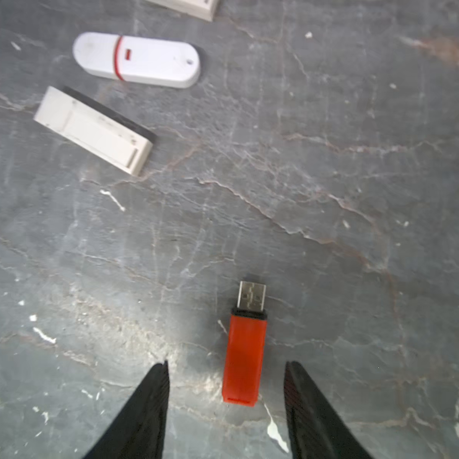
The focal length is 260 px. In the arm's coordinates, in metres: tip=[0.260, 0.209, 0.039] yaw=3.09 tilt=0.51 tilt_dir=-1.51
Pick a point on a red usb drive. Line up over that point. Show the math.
Red usb drive: pixel (244, 360)
Spot straight below the gripper: (231, 348)
Gap right in the image ≈ 0.006 m
Gap up in the image ≈ -0.005 m
Image right, in the arm's axes = (cos(yaw), sin(yaw)) = (cos(3.09), sin(3.09)) = (-0.999, 0.052)
Image up, in the arm's axes = (-sin(yaw), cos(yaw)) = (-0.052, -0.999)
Move = gap right × image right + gap up × image up = 0.006 × (-0.999, 0.052) + (-0.005) × (-0.052, -0.999) = (-0.006, 0.005) m
Target = tip + move = (0.260, 0.209) + (-0.006, 0.005) = (0.254, 0.214) m
Length of the move = √((-0.006)² + 0.005²) = 0.008 m
Lined up before the move (within 0.02 m)? 0.008 < 0.02, so yes
